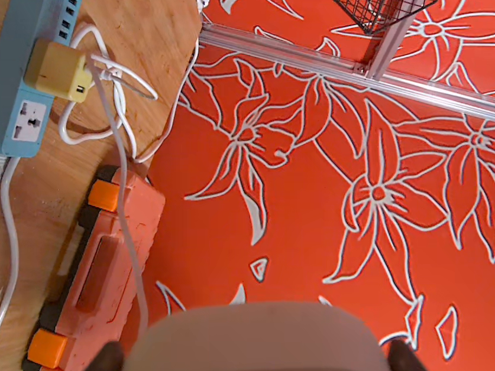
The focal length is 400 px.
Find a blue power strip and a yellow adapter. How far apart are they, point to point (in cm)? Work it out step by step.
Blue power strip: pixel (12, 117), depth ≈ 33.9 cm
Yellow adapter: pixel (59, 75), depth ≈ 33.6 cm
Gap in the image plane ≈ 5.3 cm
Depth gap = 33.9 − 33.6 = 0.3 cm
Distance = √(gap in the image plane² + depth gap²) = √(5.3² + 0.3²) = 5.3 cm
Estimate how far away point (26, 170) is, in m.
0.42
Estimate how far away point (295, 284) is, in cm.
78.6
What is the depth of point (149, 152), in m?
0.74
